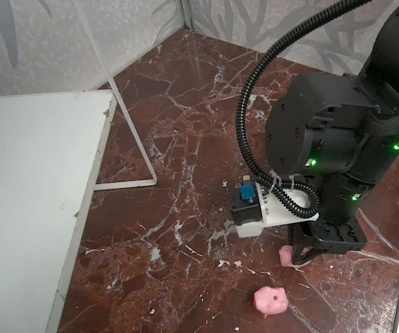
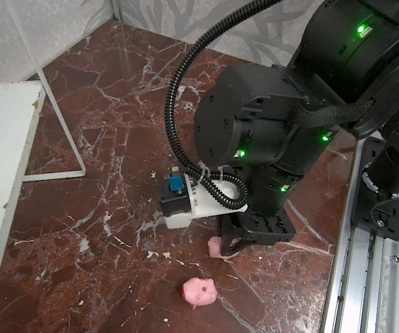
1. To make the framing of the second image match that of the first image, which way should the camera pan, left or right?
left
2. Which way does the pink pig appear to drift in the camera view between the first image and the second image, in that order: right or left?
left
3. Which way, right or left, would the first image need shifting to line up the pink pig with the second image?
left
